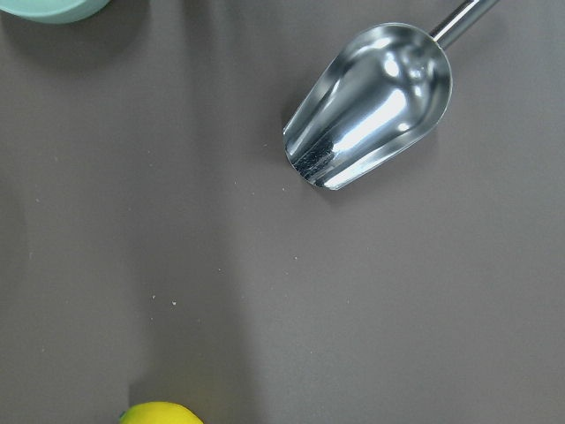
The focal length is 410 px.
i need the depth for the scoop at pixel x=371, y=106
0.341m
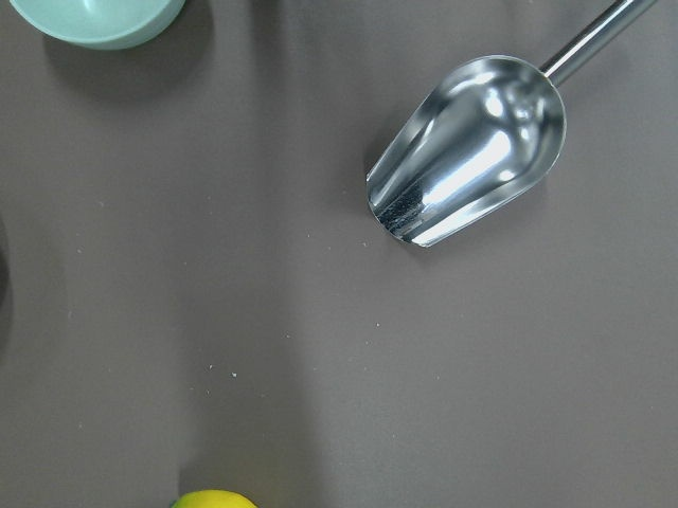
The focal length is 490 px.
i need the depth for the metal scoop at pixel x=466, y=149
0.351m
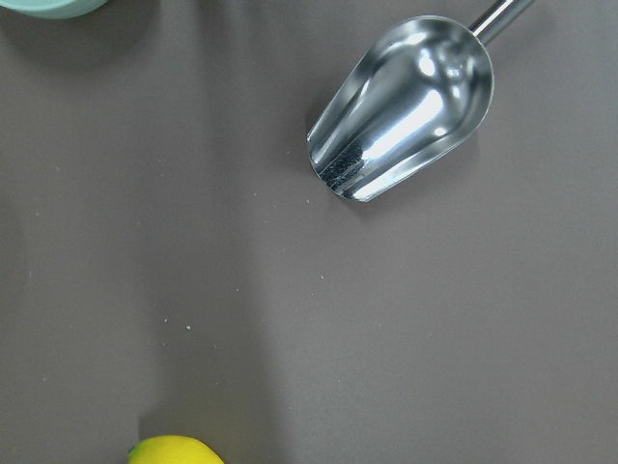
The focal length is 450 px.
i need the depth for the metal scoop at pixel x=407, y=105
0.337m
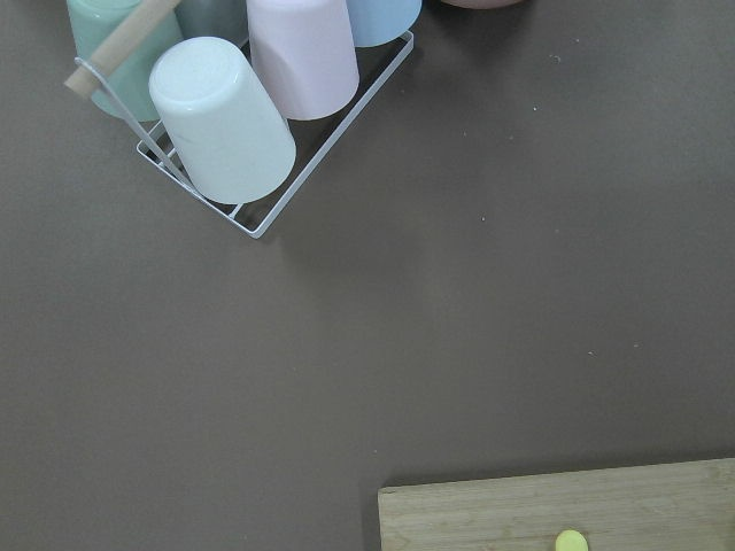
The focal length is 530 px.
i need the depth for the cup rack at pixel x=255, y=233
0.438m
